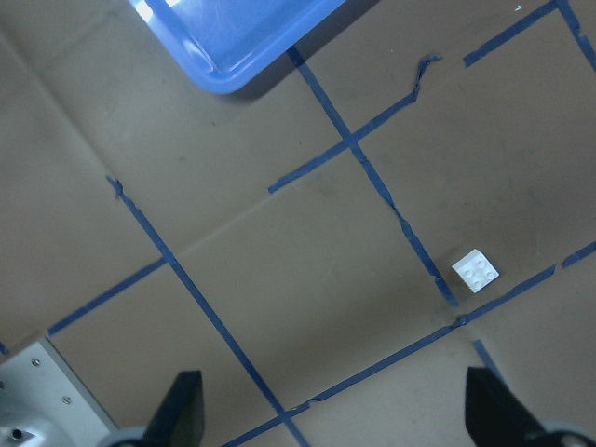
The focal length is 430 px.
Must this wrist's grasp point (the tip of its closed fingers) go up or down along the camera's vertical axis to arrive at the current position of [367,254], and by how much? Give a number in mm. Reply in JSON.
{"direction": "up", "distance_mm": 25}

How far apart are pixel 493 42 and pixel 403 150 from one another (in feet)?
0.437

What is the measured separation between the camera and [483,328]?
1.589 feet

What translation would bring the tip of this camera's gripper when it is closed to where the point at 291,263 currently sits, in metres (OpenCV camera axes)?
(-0.021, -0.015, 0.321)

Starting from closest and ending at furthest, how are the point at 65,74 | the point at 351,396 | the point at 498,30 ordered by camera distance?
the point at 498,30 → the point at 65,74 → the point at 351,396

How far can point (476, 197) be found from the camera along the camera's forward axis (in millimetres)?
455

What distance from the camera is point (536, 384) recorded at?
494 mm

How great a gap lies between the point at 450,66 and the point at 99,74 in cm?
35.9

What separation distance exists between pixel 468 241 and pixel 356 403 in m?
0.231

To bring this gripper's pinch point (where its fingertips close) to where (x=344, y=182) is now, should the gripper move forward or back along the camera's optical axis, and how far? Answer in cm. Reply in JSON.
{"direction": "forward", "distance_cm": 29.9}

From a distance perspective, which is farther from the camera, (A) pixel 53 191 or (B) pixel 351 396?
(B) pixel 351 396

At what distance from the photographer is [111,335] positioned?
0.512 m

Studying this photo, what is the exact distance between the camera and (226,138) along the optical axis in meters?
0.457

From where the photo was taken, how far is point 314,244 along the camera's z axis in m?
0.476

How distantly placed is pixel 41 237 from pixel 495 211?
1.652 ft

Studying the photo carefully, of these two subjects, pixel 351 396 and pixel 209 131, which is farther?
pixel 351 396

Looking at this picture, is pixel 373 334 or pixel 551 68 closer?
pixel 551 68

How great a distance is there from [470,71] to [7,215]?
524 millimetres

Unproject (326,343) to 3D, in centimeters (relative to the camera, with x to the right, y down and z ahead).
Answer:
(3.1, 13.6, 49.9)

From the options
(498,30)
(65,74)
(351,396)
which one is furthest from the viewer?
(351,396)

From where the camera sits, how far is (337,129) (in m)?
0.449

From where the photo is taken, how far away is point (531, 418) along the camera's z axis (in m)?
0.112

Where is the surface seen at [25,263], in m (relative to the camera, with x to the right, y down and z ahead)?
(-0.317, 0.044, 0.499)

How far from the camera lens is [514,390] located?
1.634 ft

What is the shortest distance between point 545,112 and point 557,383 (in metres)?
0.305

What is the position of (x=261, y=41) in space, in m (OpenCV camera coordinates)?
(-0.038, -0.184, 0.434)

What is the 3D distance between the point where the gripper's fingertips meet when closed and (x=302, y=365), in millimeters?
362
